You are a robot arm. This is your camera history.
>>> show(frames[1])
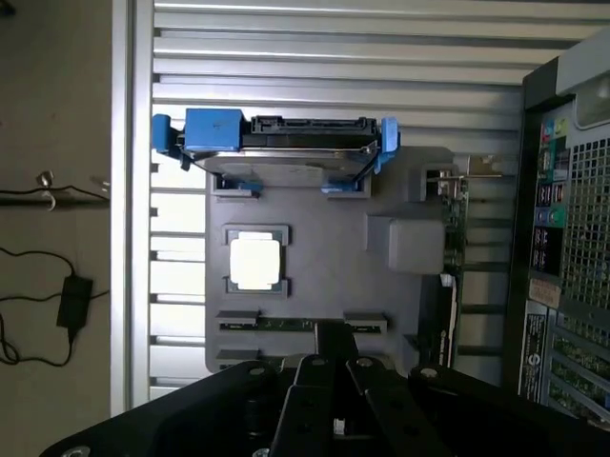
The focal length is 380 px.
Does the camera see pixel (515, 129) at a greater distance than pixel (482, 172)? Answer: yes
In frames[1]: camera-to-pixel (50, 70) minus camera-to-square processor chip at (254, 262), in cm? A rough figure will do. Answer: 86
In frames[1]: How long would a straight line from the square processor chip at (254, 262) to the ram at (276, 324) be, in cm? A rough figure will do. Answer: 6
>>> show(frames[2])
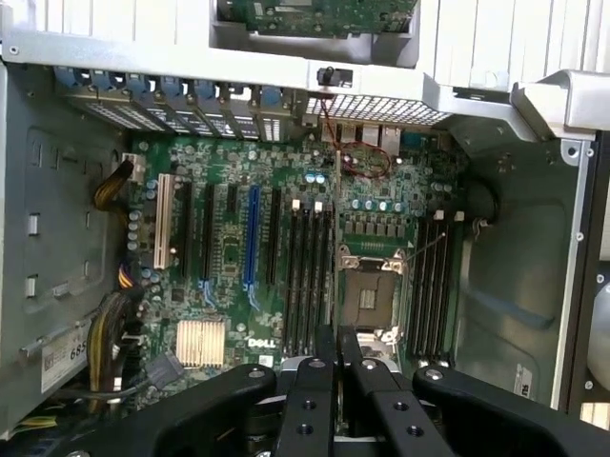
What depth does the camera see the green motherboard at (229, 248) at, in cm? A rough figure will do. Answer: 36
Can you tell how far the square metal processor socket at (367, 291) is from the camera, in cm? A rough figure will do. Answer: 37
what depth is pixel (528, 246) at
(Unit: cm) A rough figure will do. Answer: 27
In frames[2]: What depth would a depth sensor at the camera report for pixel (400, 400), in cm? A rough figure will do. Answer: 9
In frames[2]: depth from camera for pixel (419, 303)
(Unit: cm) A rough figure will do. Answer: 37
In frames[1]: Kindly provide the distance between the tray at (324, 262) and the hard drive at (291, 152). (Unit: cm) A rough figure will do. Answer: 16
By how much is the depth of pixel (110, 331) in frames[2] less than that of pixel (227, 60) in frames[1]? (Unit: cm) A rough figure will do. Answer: 5
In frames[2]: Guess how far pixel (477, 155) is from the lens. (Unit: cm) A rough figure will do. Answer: 34
